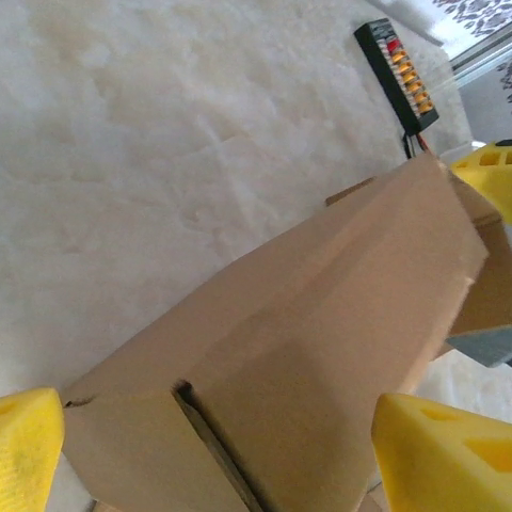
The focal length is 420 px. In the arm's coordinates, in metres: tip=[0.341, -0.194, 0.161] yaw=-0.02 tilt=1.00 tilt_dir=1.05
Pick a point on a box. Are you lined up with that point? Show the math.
Box: at (330, 319)
Spot straight below the gripper: (218, 412)
Gap right in the picture ≈ 0.033 m
Gap up in the picture ≈ 0.025 m
Picture right, in the arm's axes = (cos(yaw), sin(yaw)) = (cos(-0.02), sin(-0.02)) = (1.000, -0.020)
Picture up, in the arm's axes = (-sin(yaw), cos(yaw)) = (0.020, 1.000)
Move = gap right * picture right + gap up * picture up = 0.033 * (1.000, -0.020) + 0.025 * (0.020, 1.000) = (0.034, 0.024) m
New position = tip + move = (0.341, -0.194) + (0.034, 0.024) = (0.375, -0.170) m
Distance to move = sqrt(0.034^2 + 0.024^2) = 0.042 m
Lined up (within 0.02 m)? 0.042 >= 0.02, so no
